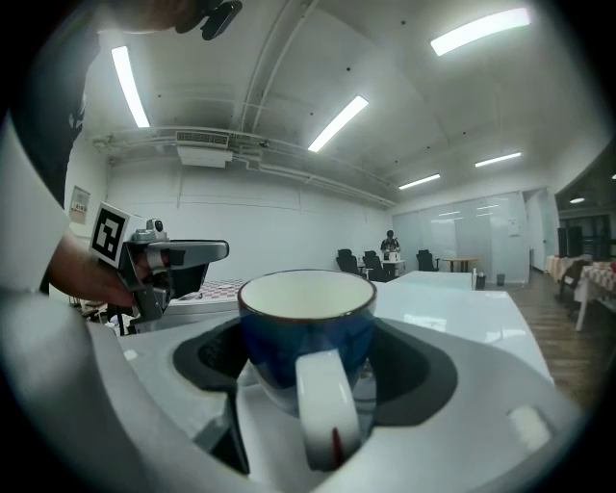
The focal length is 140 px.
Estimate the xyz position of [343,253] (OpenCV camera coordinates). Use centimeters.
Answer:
(83.7, 19.5, 349.9)

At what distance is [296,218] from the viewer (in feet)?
11.96

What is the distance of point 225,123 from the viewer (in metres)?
2.11

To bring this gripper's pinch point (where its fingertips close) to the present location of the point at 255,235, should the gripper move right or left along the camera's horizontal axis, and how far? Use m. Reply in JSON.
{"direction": "left", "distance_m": 1.175}

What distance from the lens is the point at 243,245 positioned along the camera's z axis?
117.06 inches

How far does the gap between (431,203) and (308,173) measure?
4.46 metres

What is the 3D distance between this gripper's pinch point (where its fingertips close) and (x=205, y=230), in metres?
3.27

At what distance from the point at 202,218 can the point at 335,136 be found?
3.59 metres

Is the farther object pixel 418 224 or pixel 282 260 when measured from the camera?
pixel 418 224

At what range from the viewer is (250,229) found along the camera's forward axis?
10.048ft

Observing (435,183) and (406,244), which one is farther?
(406,244)

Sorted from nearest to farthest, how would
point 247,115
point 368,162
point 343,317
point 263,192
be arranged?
point 343,317 → point 247,115 → point 263,192 → point 368,162

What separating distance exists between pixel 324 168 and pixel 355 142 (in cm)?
114.1

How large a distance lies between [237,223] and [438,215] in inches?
239.50

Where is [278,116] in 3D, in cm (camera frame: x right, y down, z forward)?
(-60.9, -261.1, 232.5)

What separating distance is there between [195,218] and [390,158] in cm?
551.3

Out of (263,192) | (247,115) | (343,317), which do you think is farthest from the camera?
(263,192)

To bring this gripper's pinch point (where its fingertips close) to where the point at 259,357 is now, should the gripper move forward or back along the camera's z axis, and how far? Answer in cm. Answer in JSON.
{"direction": "back", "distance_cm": 2.6}

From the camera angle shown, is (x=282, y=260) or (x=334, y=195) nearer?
(x=282, y=260)

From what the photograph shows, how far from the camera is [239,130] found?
7.089 ft

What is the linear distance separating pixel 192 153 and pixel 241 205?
4.734ft

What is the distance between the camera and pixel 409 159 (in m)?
3.75

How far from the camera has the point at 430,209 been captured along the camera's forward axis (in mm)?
4189

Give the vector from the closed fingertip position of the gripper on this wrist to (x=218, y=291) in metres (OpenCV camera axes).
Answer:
(-0.969, 0.442, 1.292)

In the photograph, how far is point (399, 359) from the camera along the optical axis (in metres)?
0.07

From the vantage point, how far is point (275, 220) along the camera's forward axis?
336.5 centimetres

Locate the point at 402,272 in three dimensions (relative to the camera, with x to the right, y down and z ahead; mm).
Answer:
(2613, 758, 3613)
